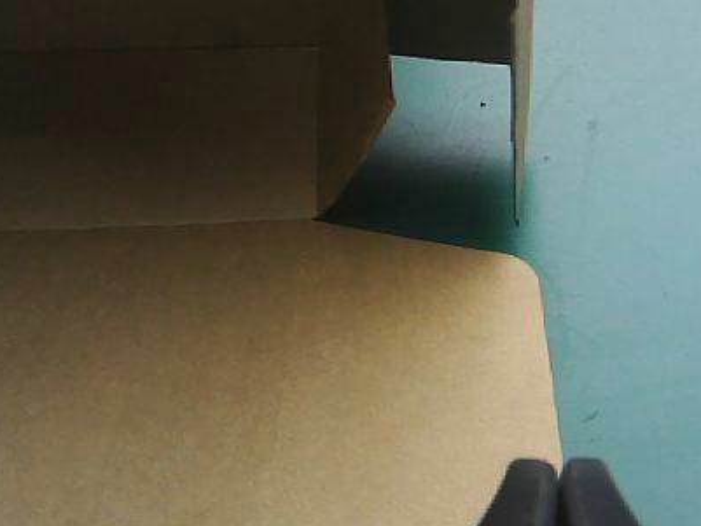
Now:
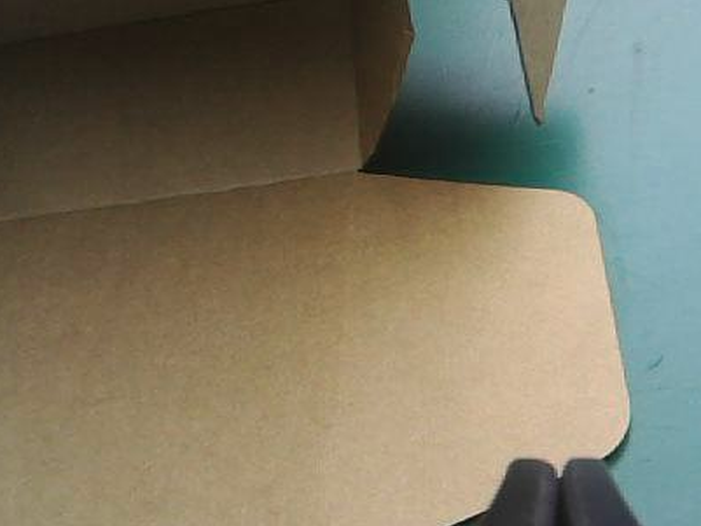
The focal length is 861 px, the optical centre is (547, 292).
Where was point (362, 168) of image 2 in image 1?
[318, 217]
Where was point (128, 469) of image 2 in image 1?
[56, 489]
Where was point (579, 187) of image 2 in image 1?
[527, 249]
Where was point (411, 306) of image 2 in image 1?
[357, 349]
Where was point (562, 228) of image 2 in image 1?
[508, 286]
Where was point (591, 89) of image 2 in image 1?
[543, 162]
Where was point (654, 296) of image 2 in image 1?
[591, 356]
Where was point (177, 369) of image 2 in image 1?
[115, 394]
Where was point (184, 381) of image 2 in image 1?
[121, 406]
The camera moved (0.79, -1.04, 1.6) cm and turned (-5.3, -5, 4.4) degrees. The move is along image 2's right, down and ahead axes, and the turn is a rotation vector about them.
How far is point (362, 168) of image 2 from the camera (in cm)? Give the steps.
In image 1: (318, 217)
Lens distortion: small
With the camera's turn undone = (318, 217) rotated by (5.3, 5, -4.4) degrees = (387, 153)
Parallax in x = 387 - 362 = 25 px
Pixels from centre = 387 - 547 = -160 px
Depth = (focal length × move right - pixels from centre × move ahead) / parallax = (861 × 0.79 - (-160) × 1.6) / 25 = (680.19 - (-256)) / 25 = 936.19 / 25 = 37.4 cm
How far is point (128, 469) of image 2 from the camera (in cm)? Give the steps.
In image 1: (56, 489)
Lens distortion: small
With the camera's turn undone = (56, 489) rotated by (5.3, 5, -4.4) degrees = (171, 432)
Parallax in x = 171 - 128 = 43 px
Pixels from centre = 171 - 547 = -376 px
Depth = (focal length × move right - pixels from centre × move ahead) / parallax = (861 × 0.79 - (-376) × 1.6) / 43 = (680.19 - (-601.6)) / 43 = 1281.79 / 43 = 29.8 cm
